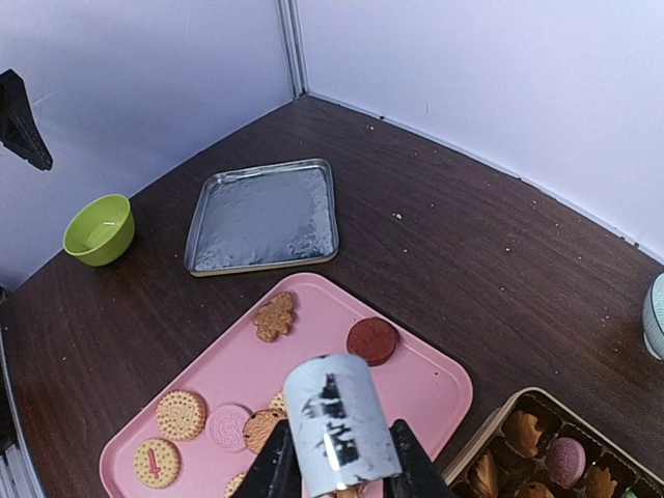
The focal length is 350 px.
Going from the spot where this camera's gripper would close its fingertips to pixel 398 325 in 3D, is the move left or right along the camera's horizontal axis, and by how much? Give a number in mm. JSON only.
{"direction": "right", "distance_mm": 58}

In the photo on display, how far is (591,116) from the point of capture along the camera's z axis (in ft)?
1.131

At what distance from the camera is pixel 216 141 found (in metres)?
0.638

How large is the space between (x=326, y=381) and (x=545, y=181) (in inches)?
20.36

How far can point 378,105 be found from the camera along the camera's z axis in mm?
610

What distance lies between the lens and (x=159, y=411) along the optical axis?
272 mm

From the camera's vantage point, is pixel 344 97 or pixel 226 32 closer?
pixel 226 32

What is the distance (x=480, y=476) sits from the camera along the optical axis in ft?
0.639

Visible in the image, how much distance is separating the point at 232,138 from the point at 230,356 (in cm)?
41.1

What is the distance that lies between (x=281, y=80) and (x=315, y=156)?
27.5cm

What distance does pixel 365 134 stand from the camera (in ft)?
1.827

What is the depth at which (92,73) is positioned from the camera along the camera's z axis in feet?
1.318

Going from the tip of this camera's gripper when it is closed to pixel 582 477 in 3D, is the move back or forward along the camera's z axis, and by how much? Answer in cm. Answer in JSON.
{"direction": "forward", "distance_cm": 8.4}

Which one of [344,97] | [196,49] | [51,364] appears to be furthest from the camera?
[344,97]

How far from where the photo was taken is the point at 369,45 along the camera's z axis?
531 mm

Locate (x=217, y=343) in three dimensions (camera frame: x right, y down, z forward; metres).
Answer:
(-0.115, 0.094, 0.318)

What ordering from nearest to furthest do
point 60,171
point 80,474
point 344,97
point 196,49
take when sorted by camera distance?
point 80,474 < point 60,171 < point 196,49 < point 344,97

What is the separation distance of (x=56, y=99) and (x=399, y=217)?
20.83 inches

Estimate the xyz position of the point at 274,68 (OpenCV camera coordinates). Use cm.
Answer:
(-12.8, -36.2, 65.0)

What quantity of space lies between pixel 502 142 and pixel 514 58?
0.133 meters

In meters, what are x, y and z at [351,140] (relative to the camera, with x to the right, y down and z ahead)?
(0.023, -0.169, 0.546)

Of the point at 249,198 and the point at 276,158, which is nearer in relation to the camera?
the point at 249,198

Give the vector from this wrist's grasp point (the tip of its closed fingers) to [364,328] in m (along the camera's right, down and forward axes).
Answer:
(0.023, 0.019, 0.220)

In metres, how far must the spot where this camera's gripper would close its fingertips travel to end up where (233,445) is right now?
0.220

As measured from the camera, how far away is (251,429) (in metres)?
0.258

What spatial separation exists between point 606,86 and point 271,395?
1.649 ft

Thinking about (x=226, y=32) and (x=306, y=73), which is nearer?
(x=226, y=32)
